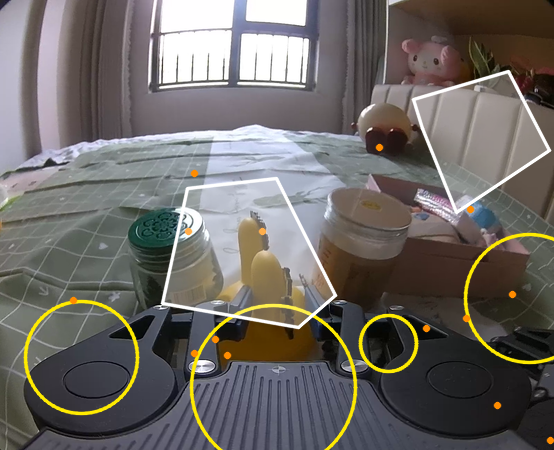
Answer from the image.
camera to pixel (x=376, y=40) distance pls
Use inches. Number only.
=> 64.6
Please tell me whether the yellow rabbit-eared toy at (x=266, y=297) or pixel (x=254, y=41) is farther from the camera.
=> pixel (x=254, y=41)
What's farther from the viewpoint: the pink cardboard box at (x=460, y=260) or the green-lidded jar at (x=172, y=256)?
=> pink cardboard box
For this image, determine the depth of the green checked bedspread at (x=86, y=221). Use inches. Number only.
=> 12.4
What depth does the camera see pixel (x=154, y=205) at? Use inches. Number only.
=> 15.8
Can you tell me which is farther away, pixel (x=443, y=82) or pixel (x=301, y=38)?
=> pixel (x=301, y=38)
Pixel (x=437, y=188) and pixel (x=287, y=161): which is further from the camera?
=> pixel (x=287, y=161)
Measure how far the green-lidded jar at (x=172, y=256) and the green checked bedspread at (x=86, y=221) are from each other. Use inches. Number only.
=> 10.1
